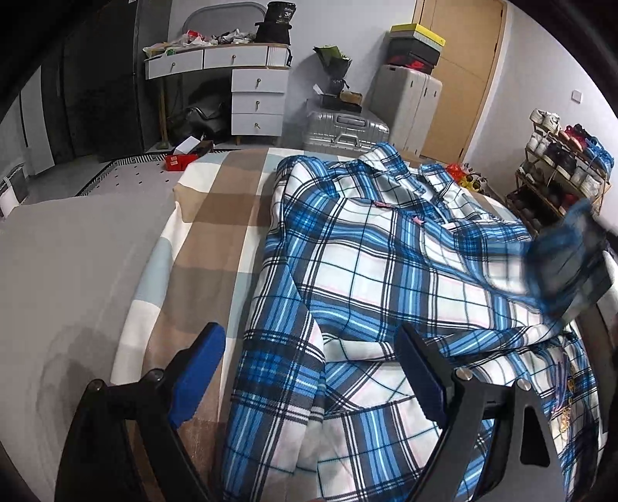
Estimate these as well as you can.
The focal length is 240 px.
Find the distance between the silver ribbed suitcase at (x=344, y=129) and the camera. approx. 1.12 metres
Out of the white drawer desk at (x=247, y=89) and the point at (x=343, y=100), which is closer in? the white drawer desk at (x=247, y=89)
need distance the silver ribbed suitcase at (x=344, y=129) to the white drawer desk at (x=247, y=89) approx. 0.62 metres
